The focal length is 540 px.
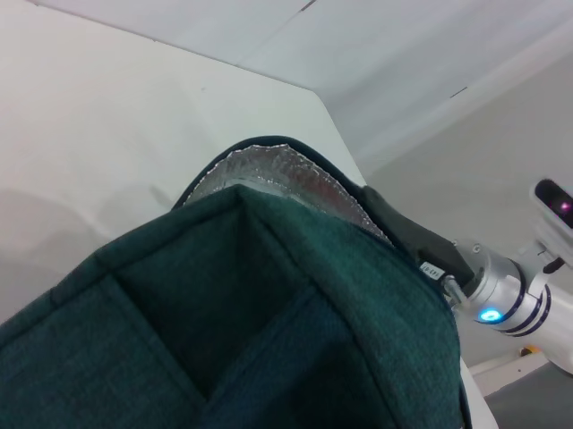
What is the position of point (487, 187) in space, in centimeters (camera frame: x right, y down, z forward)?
(56.8, -8.3, 150.7)

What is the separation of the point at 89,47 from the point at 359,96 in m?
0.604

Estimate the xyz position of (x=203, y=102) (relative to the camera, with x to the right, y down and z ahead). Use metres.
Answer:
(-0.076, -0.115, 0.544)

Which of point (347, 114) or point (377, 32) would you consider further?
point (347, 114)

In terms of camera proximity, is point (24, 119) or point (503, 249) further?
point (503, 249)

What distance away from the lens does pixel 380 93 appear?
993mm

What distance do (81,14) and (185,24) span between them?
108 millimetres

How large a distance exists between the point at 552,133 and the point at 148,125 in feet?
4.200

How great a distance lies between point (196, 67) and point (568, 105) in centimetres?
117.4

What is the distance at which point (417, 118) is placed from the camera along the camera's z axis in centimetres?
128.8

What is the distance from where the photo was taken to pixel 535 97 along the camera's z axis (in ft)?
4.683

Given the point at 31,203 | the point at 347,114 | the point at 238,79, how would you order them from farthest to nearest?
the point at 347,114
the point at 238,79
the point at 31,203

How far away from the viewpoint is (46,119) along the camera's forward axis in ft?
1.182

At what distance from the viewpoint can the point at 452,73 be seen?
1083 mm

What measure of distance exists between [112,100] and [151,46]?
0.115 m

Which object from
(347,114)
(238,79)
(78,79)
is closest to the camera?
(78,79)

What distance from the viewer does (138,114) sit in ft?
1.459

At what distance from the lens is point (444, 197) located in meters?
1.552

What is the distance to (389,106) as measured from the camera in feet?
3.581

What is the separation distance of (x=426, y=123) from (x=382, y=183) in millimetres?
280

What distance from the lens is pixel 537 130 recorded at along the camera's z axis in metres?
1.439

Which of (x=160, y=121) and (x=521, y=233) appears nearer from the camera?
(x=160, y=121)

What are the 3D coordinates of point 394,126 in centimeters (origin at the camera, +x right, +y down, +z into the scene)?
(26.2, -20.9, 125.6)
